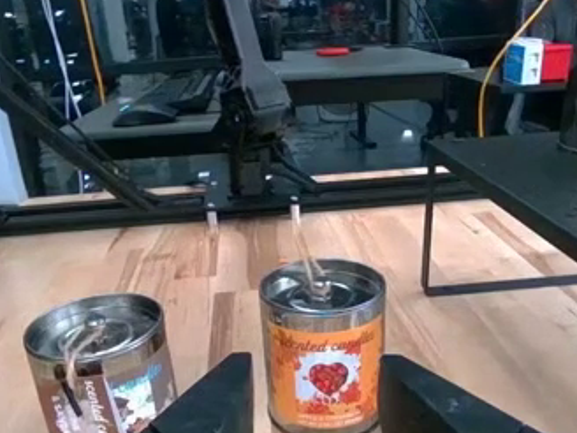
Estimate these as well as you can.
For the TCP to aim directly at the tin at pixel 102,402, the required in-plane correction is 0.092 meters left and 0.105 meters down.
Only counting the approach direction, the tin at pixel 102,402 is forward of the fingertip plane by 0.153 meters.
